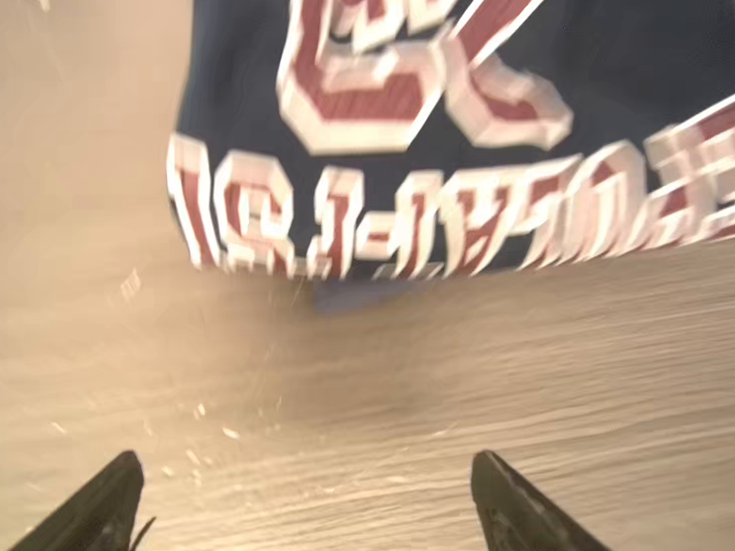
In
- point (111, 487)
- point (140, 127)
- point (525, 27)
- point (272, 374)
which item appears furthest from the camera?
point (140, 127)

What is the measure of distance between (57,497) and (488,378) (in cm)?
20.6

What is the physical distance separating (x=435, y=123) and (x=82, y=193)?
0.621 ft

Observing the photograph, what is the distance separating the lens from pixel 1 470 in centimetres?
13.6

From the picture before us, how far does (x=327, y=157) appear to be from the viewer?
110mm

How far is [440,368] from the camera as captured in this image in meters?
0.17

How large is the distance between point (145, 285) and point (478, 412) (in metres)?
0.17

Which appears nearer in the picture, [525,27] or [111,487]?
[111,487]

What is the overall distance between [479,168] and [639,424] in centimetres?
13.8

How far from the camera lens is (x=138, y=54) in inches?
7.58

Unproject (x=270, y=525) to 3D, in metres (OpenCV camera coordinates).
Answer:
(-0.043, 0.103, 0.145)

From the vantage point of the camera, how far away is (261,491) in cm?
14.8

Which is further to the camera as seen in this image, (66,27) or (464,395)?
(66,27)

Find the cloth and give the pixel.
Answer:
(632, 47)

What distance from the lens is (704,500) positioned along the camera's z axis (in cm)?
17.0

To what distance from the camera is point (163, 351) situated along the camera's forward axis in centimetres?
15.6

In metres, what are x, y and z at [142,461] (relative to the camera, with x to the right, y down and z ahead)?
(-0.105, 0.081, 0.144)

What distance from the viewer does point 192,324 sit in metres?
0.16
